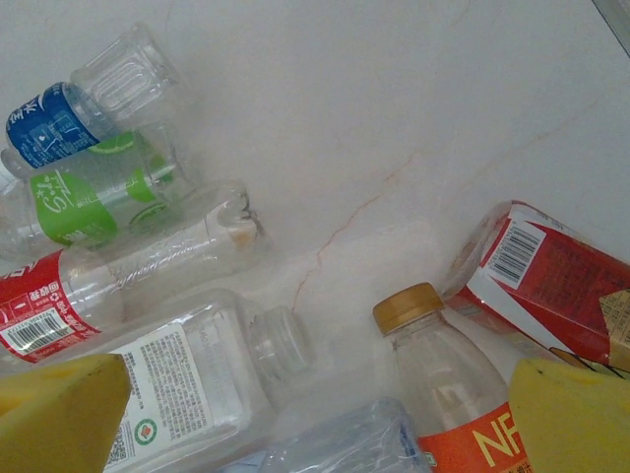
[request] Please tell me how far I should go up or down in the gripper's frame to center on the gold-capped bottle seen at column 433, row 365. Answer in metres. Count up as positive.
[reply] -0.087
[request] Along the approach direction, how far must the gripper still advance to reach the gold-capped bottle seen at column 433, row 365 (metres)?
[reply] 0.091
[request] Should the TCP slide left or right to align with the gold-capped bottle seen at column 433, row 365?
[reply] right
